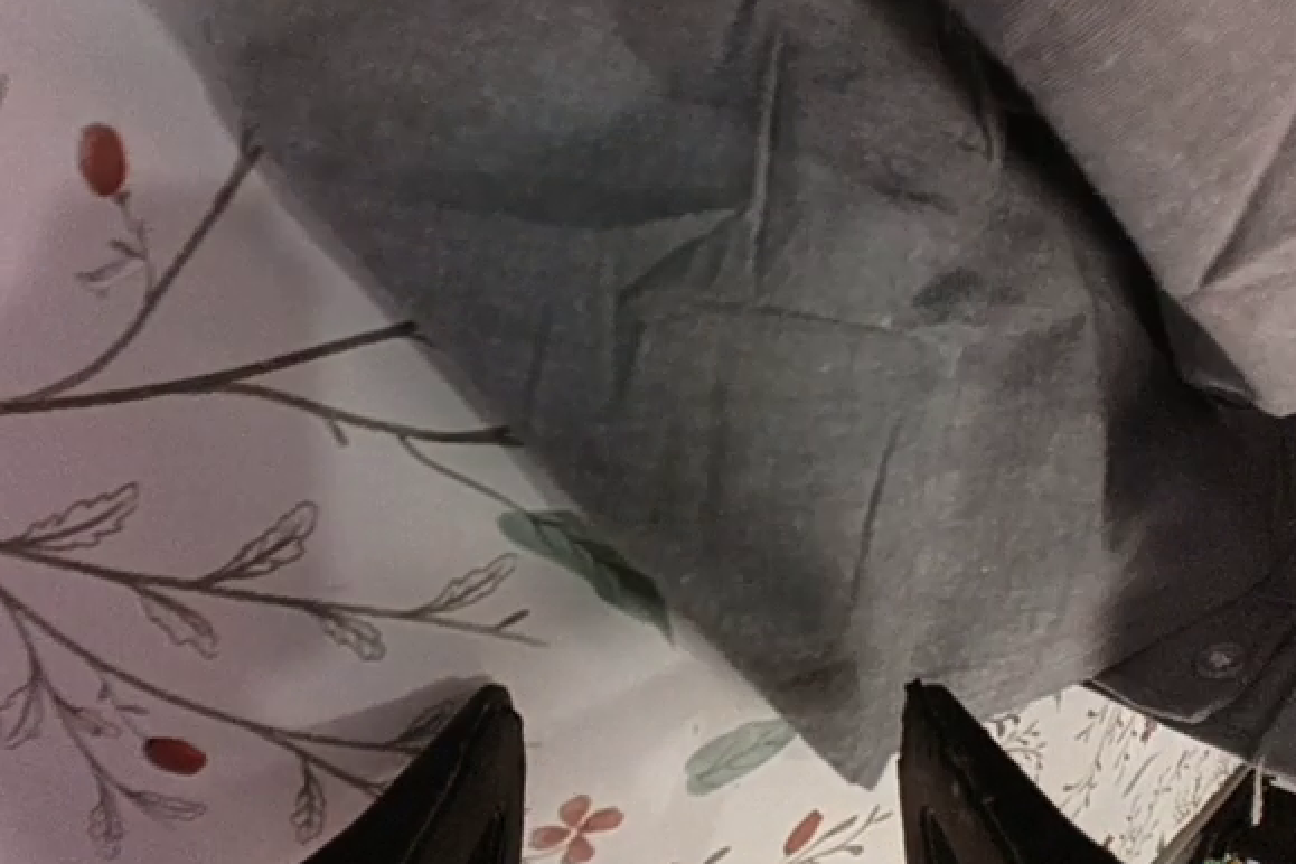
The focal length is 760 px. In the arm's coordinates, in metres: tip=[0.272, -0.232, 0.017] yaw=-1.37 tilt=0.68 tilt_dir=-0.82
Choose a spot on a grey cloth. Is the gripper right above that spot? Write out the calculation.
Grey cloth: at (822, 162)
Where the gripper would land: (649, 672)
Gap right in the picture: about 0.017 m
Gap up in the picture: about 0.074 m
Picture right, in the arm's axes = (cos(yaw), sin(yaw)) = (cos(-1.37), sin(-1.37)) = (0.199, -0.980)
Picture up, in the arm's axes = (-sin(yaw), cos(yaw)) = (0.980, 0.199)
Move = gap right * picture right + gap up * picture up = 0.017 * (0.199, -0.980) + 0.074 * (0.980, 0.199) = (0.076, -0.002) m
New position = tip + move = (0.272, -0.232) + (0.076, -0.002) = (0.348, -0.234) m
Distance to move = sqrt(0.076^2 + (-0.002)^2) = 0.076 m
Lined up (within 0.02 m)? 0.076 >= 0.02, so no
